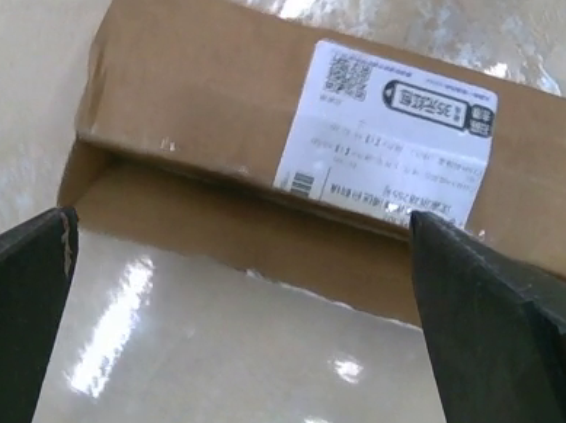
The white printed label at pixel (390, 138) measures eight centimetres across.
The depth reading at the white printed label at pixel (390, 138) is twenty-two centimetres.
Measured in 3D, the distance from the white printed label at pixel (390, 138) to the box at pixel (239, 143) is six centimetres.
